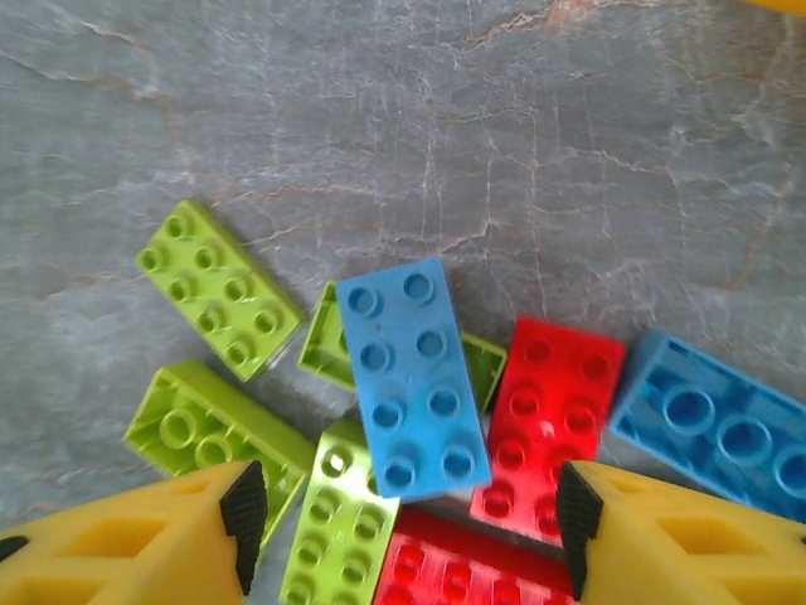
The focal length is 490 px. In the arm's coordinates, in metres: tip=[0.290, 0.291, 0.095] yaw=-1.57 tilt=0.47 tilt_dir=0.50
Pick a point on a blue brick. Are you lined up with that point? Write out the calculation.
Blue brick: at (412, 378)
Spot straight below the gripper: (446, 422)
Gap right in the picture ~ -0.010 m
Gap up in the picture ~ 0.012 m
Picture right, in the arm's axes = (cos(yaw), sin(yaw)) = (cos(-1.57), sin(-1.57)) = (0.001, -1.000)
Picture up, in the arm's axes = (-sin(yaw), cos(yaw)) = (1.000, 0.001)
Move = gap right * picture right + gap up * picture up = -0.010 * (0.001, -1.000) + 0.012 * (1.000, 0.001) = (0.012, 0.010) m
Target = tip + move = (0.290, 0.291) + (0.012, 0.010) = (0.302, 0.301) m
Length of the move = sqrt(0.012**2 + 0.010**2) = 0.016 m
Lined up (within 0.02 m)? 0.016 < 0.02, so yes
